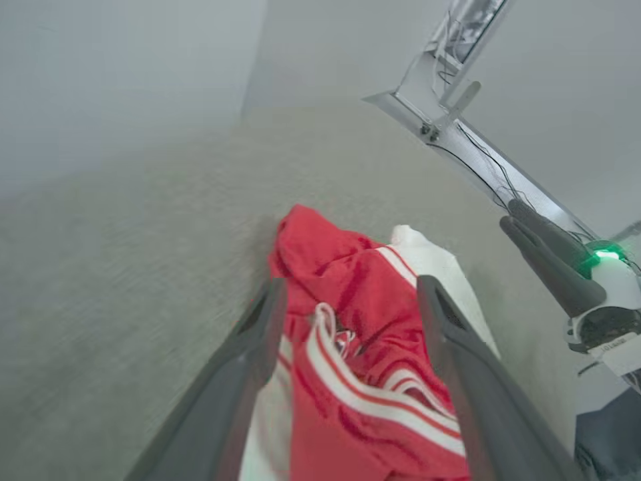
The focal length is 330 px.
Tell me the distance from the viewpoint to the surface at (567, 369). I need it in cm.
~33.9 cm
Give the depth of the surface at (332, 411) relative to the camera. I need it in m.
~0.184 m
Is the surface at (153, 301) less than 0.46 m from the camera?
Yes
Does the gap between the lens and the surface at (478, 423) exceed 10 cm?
No
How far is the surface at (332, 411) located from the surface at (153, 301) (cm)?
~13.4 cm
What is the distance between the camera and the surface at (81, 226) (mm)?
~244 mm
